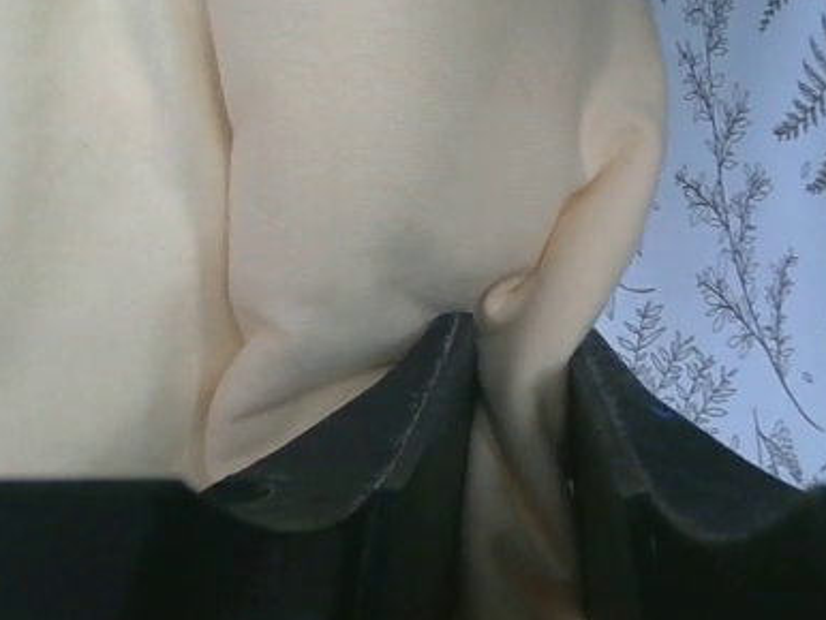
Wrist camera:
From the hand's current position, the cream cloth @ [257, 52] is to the left.
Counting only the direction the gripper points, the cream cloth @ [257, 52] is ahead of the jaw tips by 0.7 in.
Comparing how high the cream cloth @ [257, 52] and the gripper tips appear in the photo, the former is higher.
